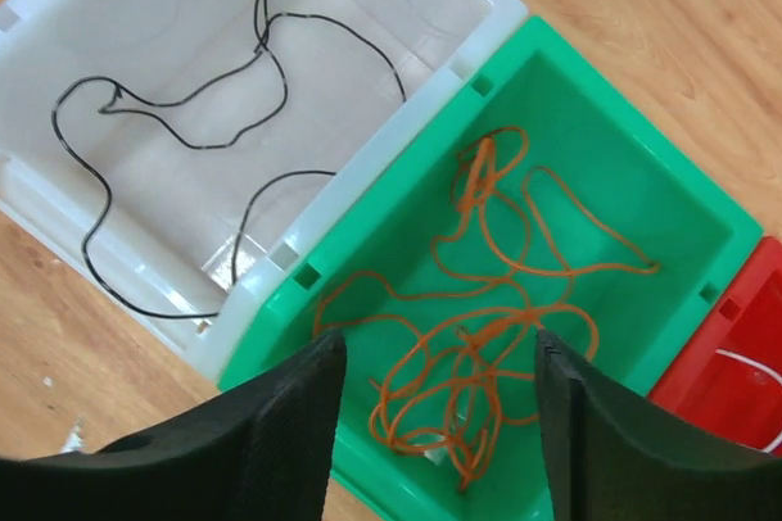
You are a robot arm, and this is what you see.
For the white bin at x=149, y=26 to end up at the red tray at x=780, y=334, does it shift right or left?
Right
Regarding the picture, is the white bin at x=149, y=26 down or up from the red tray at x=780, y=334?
Up
